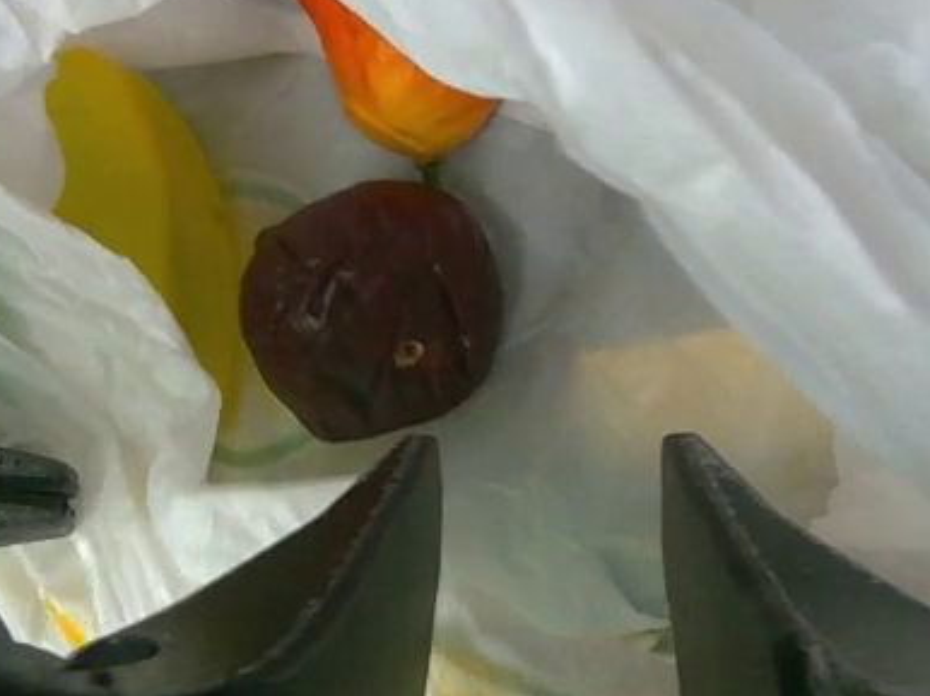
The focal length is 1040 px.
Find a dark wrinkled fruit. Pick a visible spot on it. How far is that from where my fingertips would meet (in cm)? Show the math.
Where the fingertips would meet: pixel (553, 456), depth ≈ 14.9 cm
Dark wrinkled fruit: pixel (372, 285), depth ≈ 19.5 cm
Forward = object depth − fingertip depth = 19.5 − 14.9 = 4.6 cm
Right of the fingertips ≈ -3.4 cm
Down from the fingertips ≈ -2.7 cm
Straight-line distance = √(forward² + right² + down²) = √(4.6² + (-3.4)² + (-2.7)²) = 6.3 cm
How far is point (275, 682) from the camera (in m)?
0.064
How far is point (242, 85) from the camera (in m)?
0.240
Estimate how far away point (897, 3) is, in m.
0.190
